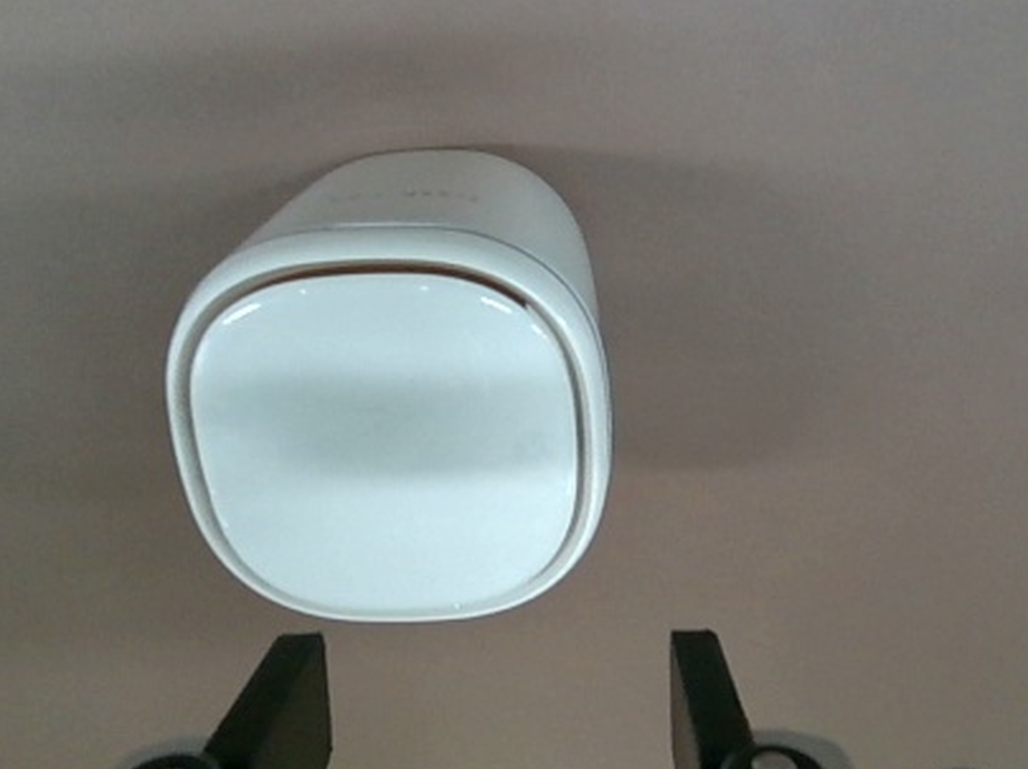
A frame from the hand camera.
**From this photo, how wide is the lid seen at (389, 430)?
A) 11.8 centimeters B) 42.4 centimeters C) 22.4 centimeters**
A)

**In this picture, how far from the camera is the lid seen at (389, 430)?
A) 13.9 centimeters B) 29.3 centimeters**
B)

